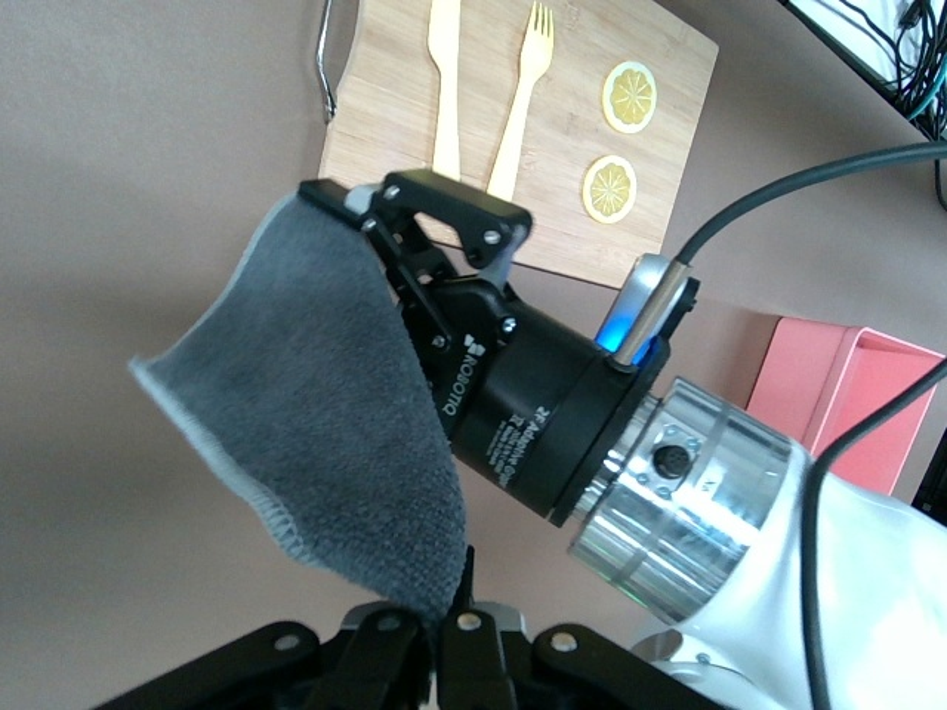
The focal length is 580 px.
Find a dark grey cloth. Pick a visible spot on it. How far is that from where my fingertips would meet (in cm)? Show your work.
Where the fingertips would meet: at (442, 578), depth ~ 16.4 cm
Dark grey cloth: at (293, 385), depth ~ 16.8 cm
Forward = object depth - fingertip depth = 16.8 - 16.4 = 0.4 cm
Right of the fingertips ~ -4.4 cm
Down from the fingertips ~ -5.5 cm
Straight-line distance = sqrt(forward**2 + right**2 + down**2) = sqrt(0.4**2 + (-4.4)**2 + (-5.5)**2) = 7.1 cm
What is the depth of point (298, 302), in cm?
19.2
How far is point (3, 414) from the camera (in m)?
0.351
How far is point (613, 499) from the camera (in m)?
0.221
